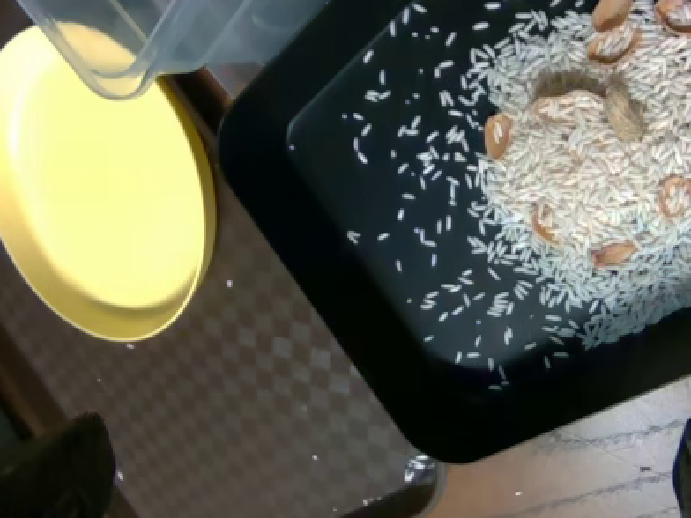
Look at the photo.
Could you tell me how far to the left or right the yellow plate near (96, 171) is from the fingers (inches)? left 7.0 inches
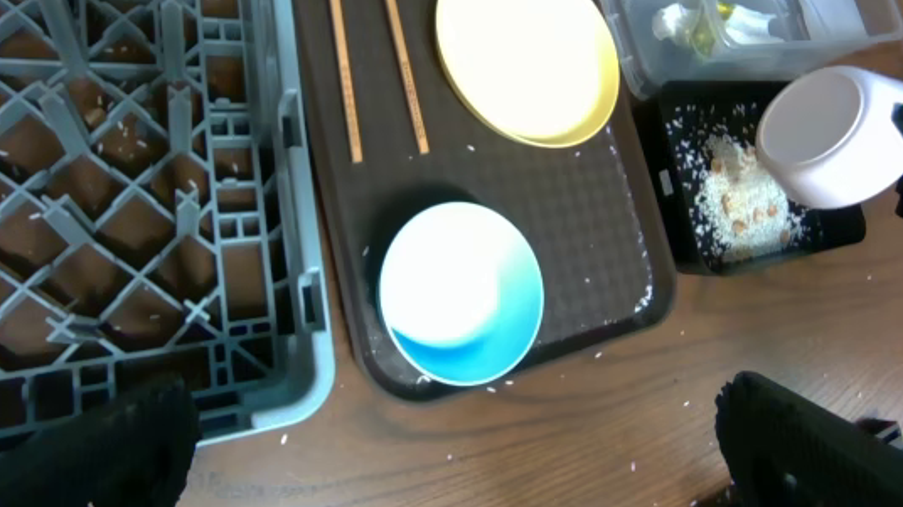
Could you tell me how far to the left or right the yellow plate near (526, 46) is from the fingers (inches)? right 2.6 inches
